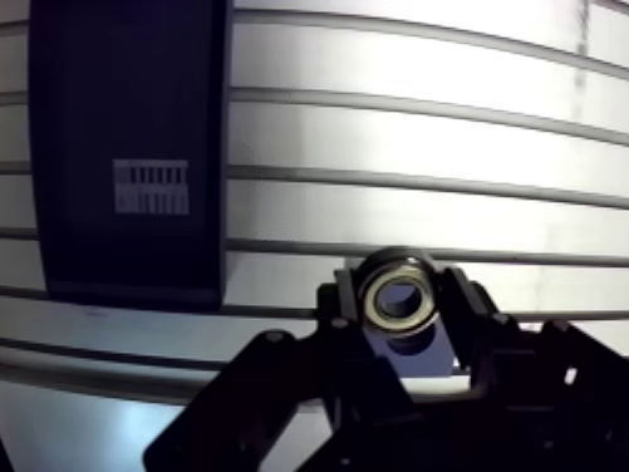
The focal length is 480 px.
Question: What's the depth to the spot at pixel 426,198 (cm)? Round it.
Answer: 31 centimetres, roughly.

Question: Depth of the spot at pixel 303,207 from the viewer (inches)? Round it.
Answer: Roughly 12 inches from the viewpoint.

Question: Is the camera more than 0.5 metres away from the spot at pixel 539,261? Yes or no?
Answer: No

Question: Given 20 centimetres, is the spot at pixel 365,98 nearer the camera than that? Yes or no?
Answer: No

